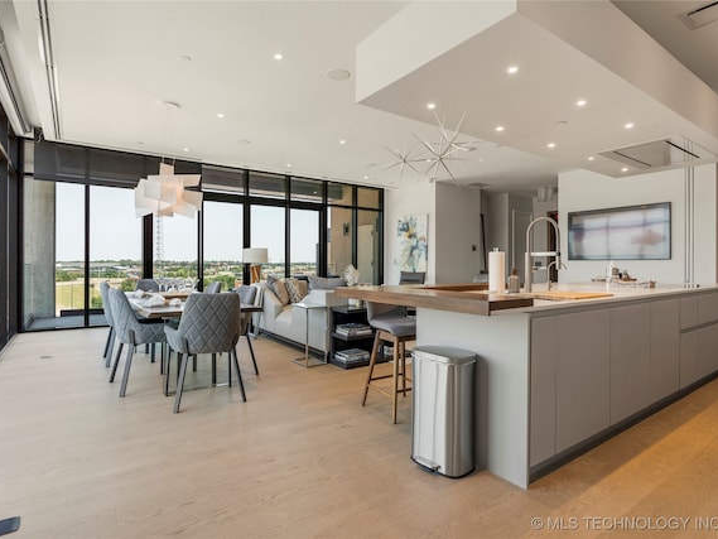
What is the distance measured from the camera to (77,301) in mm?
6894

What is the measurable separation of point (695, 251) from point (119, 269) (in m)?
9.50

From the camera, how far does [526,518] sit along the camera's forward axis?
6.16 feet

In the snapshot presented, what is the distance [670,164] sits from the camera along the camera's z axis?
4.64 m

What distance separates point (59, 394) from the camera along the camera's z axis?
3558mm

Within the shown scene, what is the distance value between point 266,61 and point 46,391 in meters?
3.55

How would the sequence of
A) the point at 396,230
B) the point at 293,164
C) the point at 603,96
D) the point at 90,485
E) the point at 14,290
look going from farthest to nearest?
the point at 396,230 > the point at 293,164 > the point at 14,290 > the point at 603,96 > the point at 90,485

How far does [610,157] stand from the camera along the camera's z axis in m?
4.28

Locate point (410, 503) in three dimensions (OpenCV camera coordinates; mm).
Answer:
(249, 1128, 1992)

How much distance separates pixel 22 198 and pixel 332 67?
559 centimetres

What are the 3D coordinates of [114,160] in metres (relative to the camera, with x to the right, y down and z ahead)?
(-4.21, -1.87, 7.08)

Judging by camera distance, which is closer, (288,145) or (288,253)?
(288,145)

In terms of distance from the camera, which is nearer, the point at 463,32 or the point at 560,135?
the point at 463,32

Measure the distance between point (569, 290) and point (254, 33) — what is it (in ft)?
11.0

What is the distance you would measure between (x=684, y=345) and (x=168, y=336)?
437cm

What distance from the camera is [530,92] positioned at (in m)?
2.85

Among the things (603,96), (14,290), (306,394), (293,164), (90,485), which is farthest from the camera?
(293,164)

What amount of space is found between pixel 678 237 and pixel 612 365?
5492mm

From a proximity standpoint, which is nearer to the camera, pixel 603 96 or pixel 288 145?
pixel 603 96

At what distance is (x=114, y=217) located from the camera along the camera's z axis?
709 centimetres

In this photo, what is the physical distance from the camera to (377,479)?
2.21 m

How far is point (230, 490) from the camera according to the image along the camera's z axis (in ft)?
6.87

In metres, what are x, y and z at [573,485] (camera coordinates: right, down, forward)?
(1.12, 1.13, 2.15)
